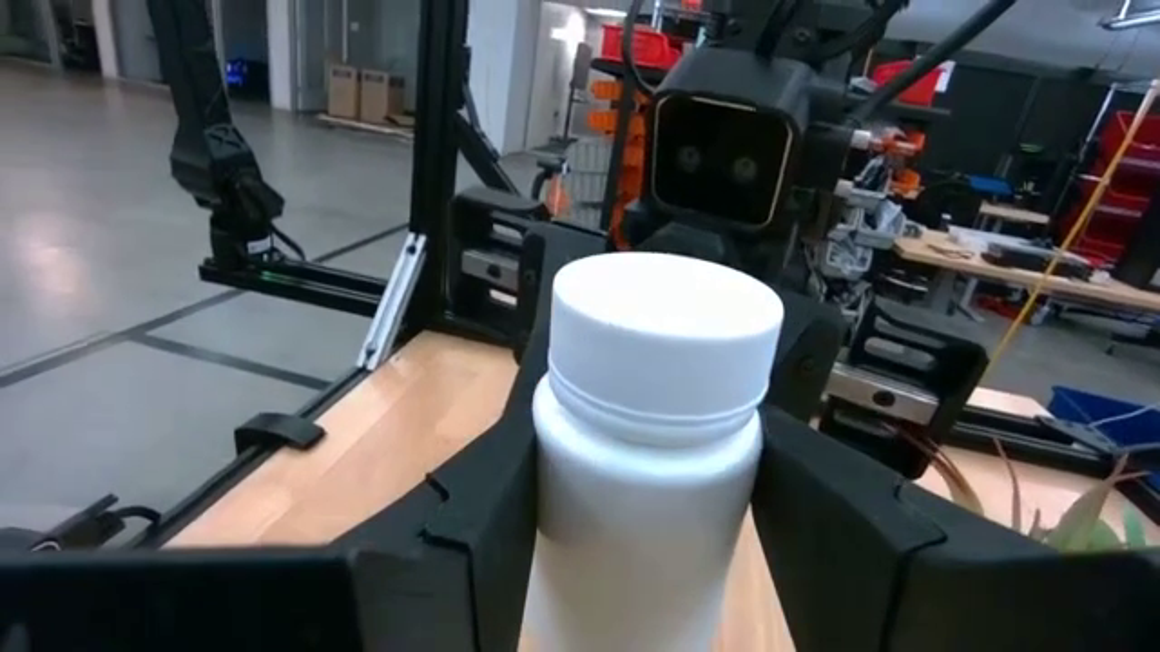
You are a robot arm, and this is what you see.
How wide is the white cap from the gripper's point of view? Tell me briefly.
It measures about 3.2 cm.
